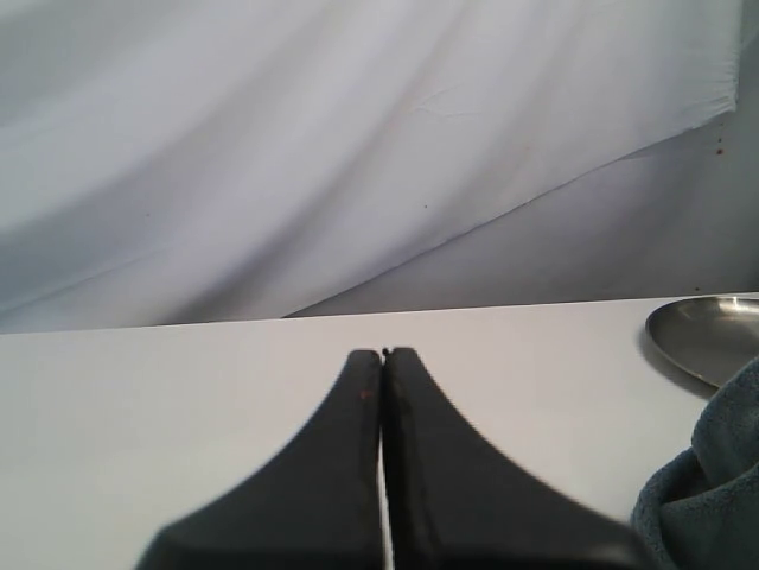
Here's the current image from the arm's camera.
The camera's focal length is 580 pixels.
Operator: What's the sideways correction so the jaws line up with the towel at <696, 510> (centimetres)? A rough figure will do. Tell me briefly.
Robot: Close to 12 cm right.
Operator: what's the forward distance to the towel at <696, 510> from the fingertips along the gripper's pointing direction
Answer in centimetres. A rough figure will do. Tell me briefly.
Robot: Approximately 8 cm.
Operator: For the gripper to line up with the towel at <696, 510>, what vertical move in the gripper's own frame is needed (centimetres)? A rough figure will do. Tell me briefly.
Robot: It's 10 cm down.
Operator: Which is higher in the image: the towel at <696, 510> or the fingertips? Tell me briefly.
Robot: The fingertips are higher in the image.
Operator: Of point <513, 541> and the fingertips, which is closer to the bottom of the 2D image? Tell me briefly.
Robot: Point <513, 541> is closer to the bottom edge than the fingertips.
